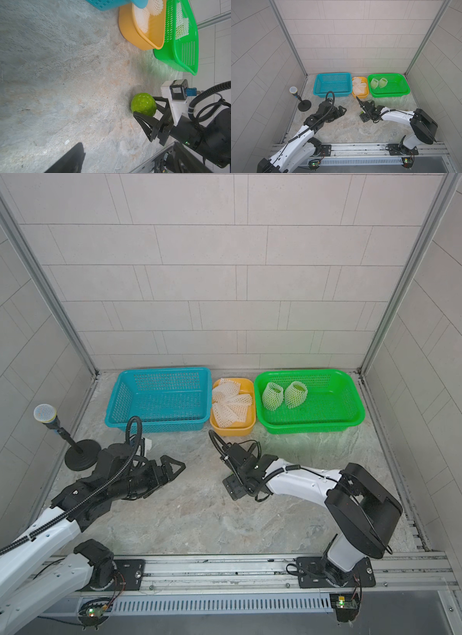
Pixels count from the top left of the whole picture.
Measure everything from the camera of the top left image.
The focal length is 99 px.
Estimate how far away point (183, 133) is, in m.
0.22
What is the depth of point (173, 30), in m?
0.31
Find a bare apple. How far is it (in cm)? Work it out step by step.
Location: (143, 105)
Opposite edges: (131, 101), (156, 106)
Size in pixels = √((156 - 131)² + (106 - 101)²) = 25 px
Physical size ≈ 7.1 cm
Distance = focal length × physical size / size in pixels = 99 × 7.1 / 25 = 28.1 cm
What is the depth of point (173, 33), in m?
0.31
